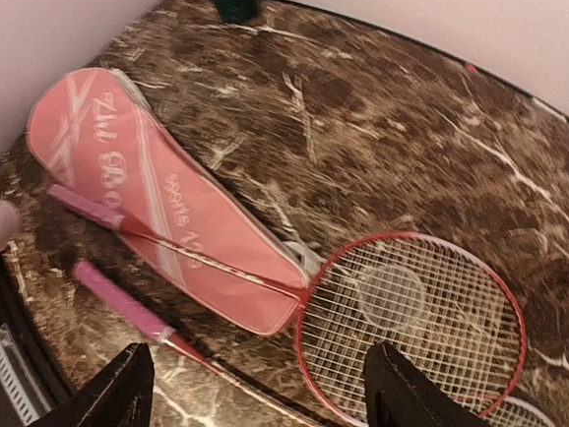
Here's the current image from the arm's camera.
- If you faced the camera, which of your ears, right or left, would be nearer to the bag at column 137, row 173?
- right
- Does the bag at column 137, row 173 come after or before the image centre in a right-to-left scan?
- after
